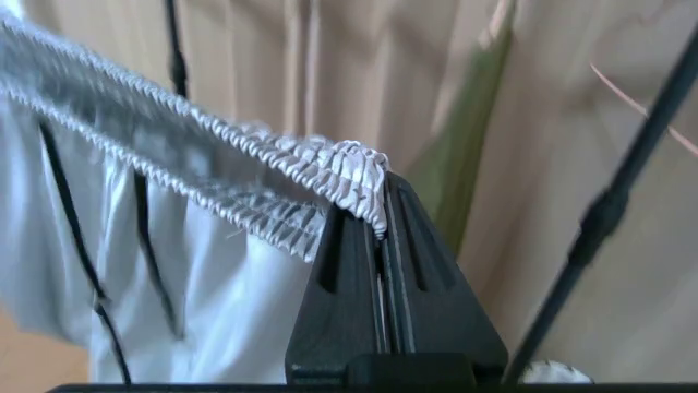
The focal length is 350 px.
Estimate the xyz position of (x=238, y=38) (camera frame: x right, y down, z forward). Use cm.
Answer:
(-22.1, -32.5, 71.4)

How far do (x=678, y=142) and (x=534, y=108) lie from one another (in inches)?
8.63

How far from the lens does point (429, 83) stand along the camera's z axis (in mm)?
647

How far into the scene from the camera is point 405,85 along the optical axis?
0.666 metres

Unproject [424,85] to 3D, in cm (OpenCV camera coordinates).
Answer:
(14.4, -20.9, 65.2)

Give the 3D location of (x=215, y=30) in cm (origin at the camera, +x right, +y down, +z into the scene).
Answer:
(-28.2, -36.1, 75.1)

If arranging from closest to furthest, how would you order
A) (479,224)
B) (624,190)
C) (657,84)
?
1. (624,190)
2. (657,84)
3. (479,224)

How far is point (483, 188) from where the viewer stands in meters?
0.698

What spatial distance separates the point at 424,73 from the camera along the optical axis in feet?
2.100

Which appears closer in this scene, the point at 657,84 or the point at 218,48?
the point at 657,84

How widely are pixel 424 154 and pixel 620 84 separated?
330mm

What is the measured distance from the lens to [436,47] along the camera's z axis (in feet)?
1.998

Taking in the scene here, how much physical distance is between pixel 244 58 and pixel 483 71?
1.538 ft

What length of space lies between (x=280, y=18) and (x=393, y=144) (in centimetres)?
34.2

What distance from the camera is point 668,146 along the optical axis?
0.562 metres

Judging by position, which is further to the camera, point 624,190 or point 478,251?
point 478,251

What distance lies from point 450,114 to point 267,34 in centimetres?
40.1

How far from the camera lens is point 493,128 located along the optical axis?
63.6cm

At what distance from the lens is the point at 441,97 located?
0.651 meters

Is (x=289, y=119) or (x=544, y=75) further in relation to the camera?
(x=289, y=119)

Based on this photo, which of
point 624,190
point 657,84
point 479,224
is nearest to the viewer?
point 624,190

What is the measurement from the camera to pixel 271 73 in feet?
2.496

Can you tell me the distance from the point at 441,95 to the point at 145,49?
721mm
